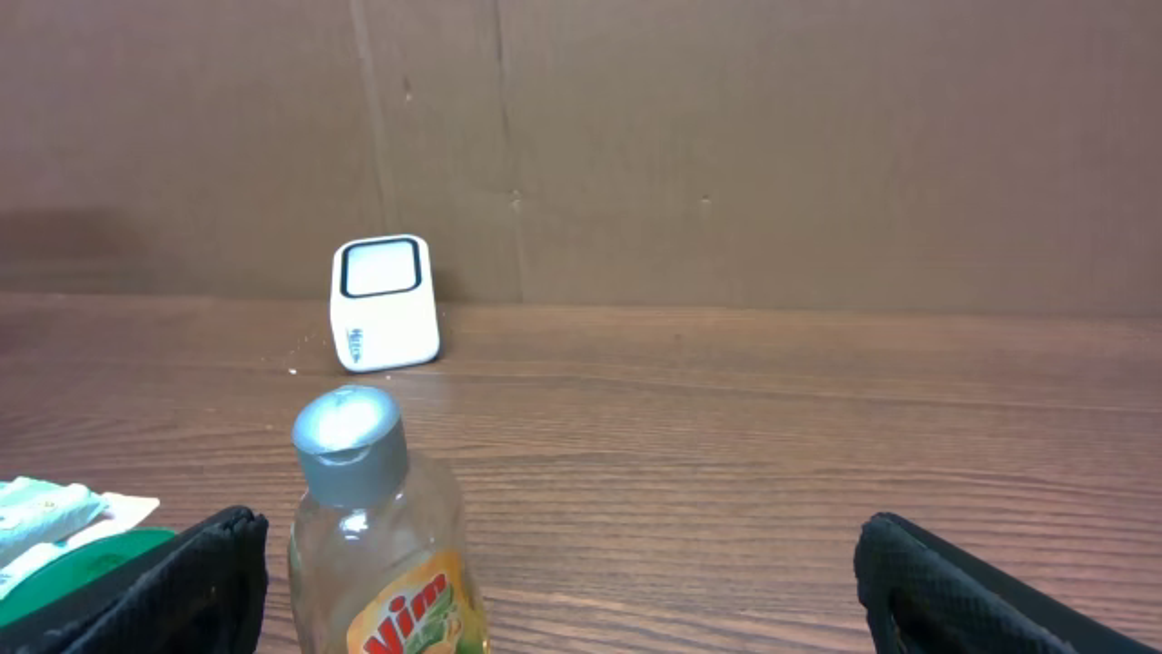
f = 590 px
If a sonar at the camera pinged, whose echo would come back first, the bottle at x=380, y=544 or the scanner?
the bottle
Dragging both straight at the camera, does the scanner reach it after the bottle at x=380, y=544?
yes
Tearing strips off a print of this image starting at its top, which of the scanner or the bottle at x=380, y=544 is torn away first?
the scanner
If you index the photo as a matrix with rows counted from the top, does the scanner sit in a later row than the bottle at x=380, y=544?
no
